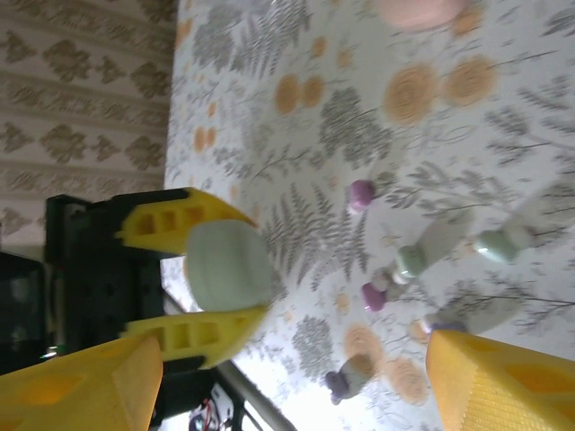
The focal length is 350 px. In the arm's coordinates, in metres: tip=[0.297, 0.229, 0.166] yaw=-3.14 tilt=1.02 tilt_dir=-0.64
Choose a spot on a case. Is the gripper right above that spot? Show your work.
Case: at (228, 265)
Going straight down, the gripper lands at: (520, 293)
Offset right in the image ≈ -0.062 m
Offset up in the image ≈ 0.020 m
Image right, in the arm's axes = (cos(yaw), sin(yaw)) = (cos(-3.14), sin(-3.14)) = (-1.000, -0.002)
Image up, in the arm's axes = (-sin(yaw), cos(yaw)) = (0.002, -1.000)
Move = offset right * image right + offset up * image up = -0.062 * (-1.000, -0.002) + 0.020 * (0.002, -1.000) = (0.062, -0.020) m
Goal = tip + move = (0.297, 0.229) + (0.062, -0.020) = (0.359, 0.209) m
Length of the move = sqrt(0.062^2 + (-0.020)^2) = 0.065 m
Lined up (within 0.02 m)? 0.065 >= 0.02, so no
